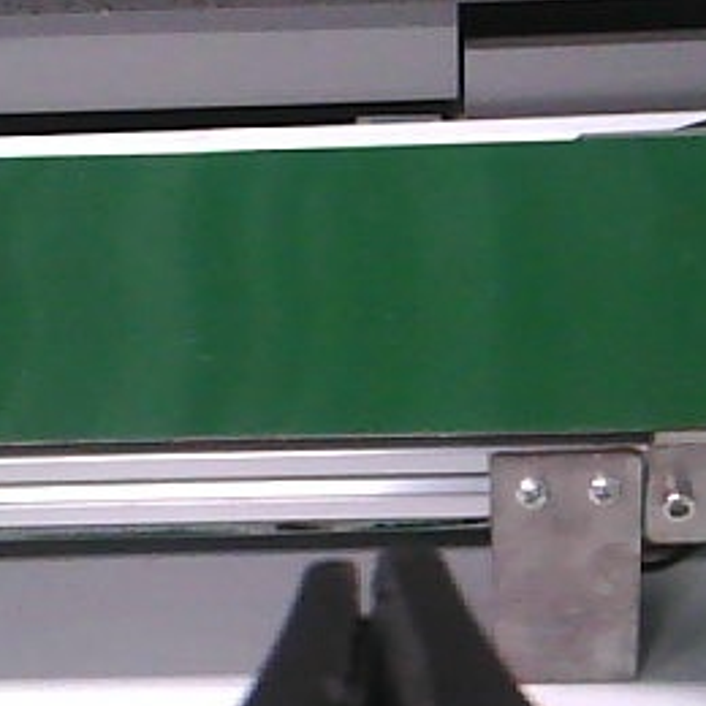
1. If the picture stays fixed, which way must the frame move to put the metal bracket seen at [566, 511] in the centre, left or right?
right
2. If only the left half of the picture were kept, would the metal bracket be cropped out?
yes
